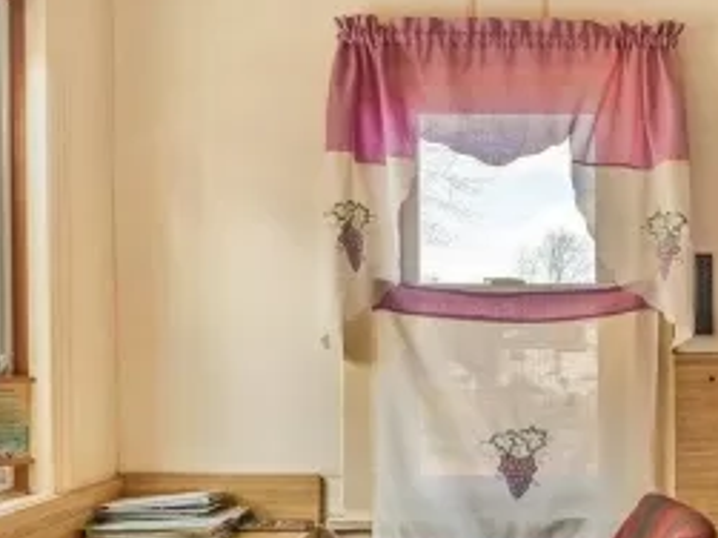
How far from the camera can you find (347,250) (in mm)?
2129

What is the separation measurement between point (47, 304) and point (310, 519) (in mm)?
812

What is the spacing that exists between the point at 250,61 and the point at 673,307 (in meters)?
1.28

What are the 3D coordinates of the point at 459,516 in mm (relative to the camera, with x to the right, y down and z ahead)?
(263, 628, 2032)

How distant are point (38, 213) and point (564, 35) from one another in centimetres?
134

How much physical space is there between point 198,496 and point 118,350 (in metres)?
0.46

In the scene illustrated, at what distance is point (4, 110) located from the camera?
7.00 feet

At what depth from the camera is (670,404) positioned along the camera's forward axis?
80.4 inches

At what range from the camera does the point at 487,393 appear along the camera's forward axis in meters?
2.07

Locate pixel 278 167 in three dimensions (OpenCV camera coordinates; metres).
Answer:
(-0.18, -0.26, 2.32)

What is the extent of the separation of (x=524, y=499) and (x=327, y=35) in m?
1.32

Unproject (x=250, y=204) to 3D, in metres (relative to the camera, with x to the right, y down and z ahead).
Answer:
(-0.26, -0.16, 2.33)

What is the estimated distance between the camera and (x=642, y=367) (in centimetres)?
202

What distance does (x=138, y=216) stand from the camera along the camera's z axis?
2375 millimetres

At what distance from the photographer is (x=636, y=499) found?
1.96 meters

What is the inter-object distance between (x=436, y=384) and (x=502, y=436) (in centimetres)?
21

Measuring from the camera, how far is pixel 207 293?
2.33m

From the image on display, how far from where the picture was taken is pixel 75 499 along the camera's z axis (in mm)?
2077
